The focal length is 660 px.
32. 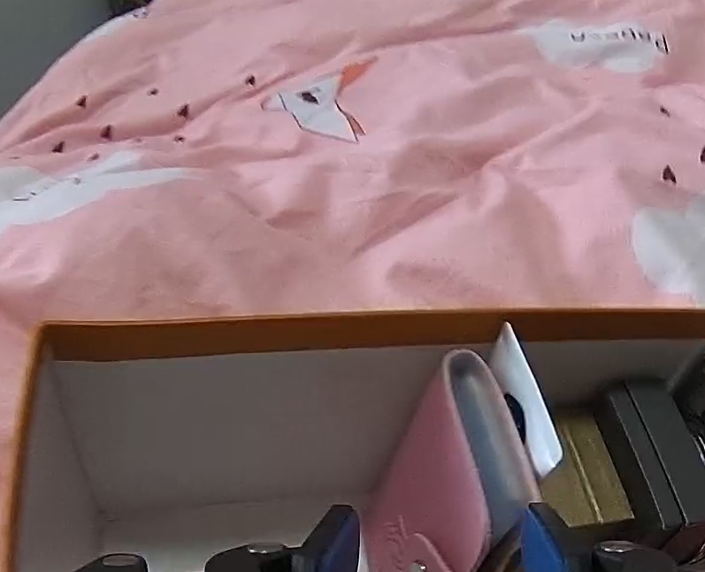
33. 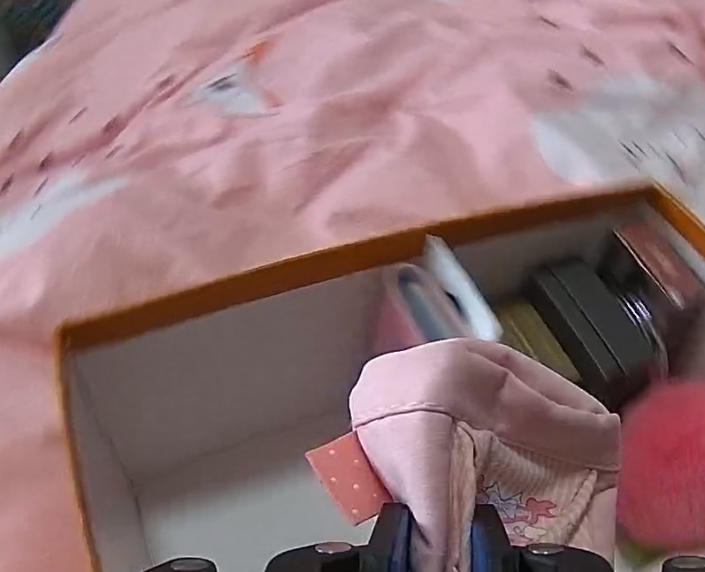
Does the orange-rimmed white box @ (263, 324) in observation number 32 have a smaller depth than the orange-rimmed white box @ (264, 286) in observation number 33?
yep
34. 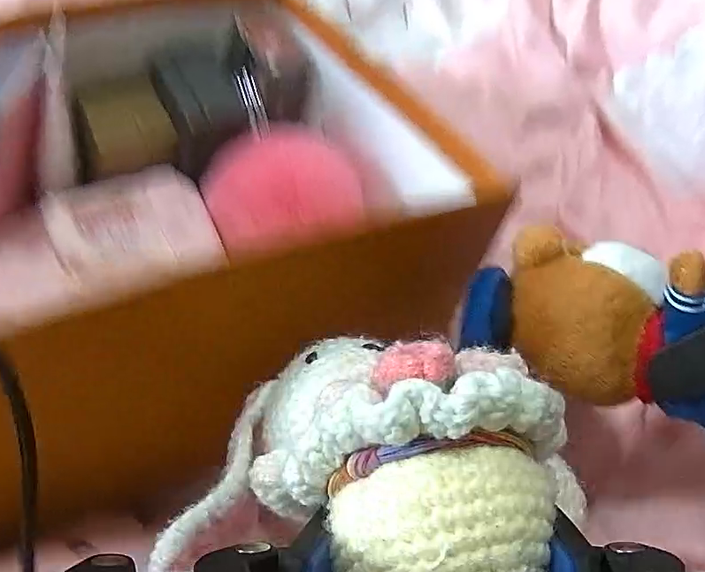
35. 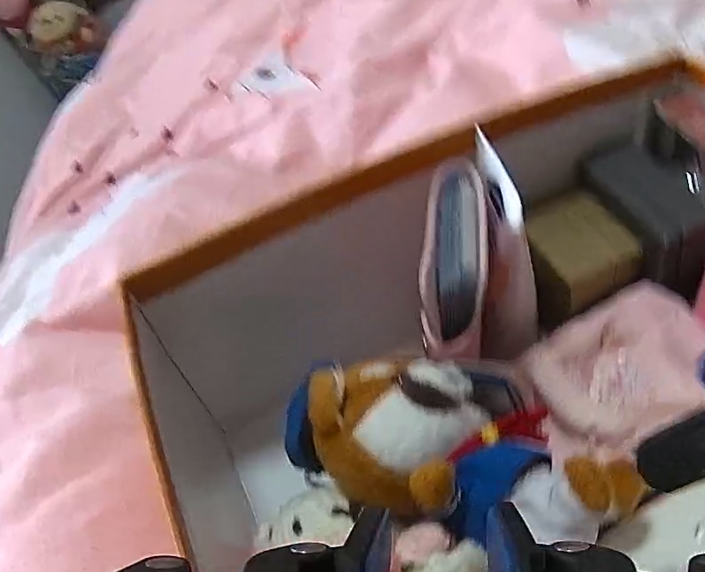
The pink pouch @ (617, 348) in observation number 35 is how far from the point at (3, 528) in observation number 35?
about 29.8 centimetres
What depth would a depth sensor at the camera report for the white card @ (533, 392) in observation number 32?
about 20.6 centimetres
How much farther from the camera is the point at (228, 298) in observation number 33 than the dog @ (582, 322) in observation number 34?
6.2 centimetres
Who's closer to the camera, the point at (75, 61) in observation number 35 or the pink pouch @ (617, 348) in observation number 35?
the pink pouch @ (617, 348) in observation number 35
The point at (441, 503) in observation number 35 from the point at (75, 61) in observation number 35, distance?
about 222.0 centimetres
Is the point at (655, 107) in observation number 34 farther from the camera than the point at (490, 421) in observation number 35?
yep
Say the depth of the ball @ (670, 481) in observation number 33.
about 25.0 centimetres
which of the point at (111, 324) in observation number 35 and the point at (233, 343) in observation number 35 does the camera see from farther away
the point at (111, 324) in observation number 35
